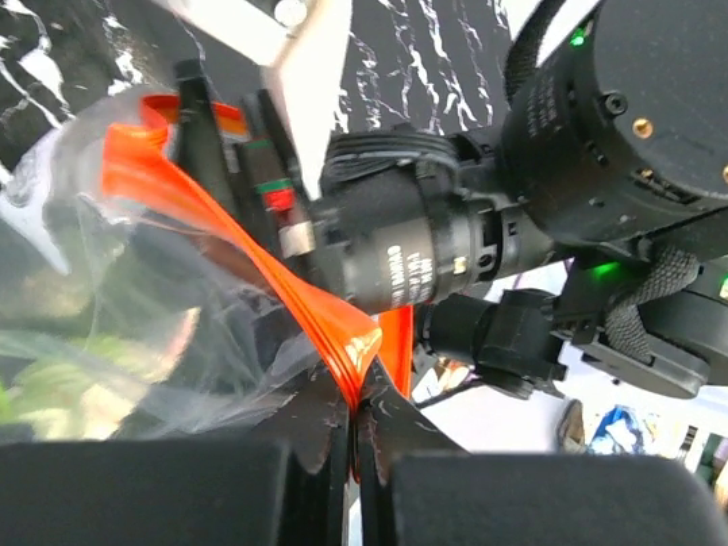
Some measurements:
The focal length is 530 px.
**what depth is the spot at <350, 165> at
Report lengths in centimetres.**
It's roughly 17.2 centimetres from the lens.

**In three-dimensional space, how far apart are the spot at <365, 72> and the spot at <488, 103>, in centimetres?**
Around 18.2 centimetres.

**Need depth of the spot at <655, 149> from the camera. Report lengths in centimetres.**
That's 11.7 centimetres.

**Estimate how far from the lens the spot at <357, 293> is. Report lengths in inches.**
Approximately 6.6 inches.

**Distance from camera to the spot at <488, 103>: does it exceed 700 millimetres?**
Nope

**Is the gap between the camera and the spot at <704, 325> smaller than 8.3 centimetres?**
Nope

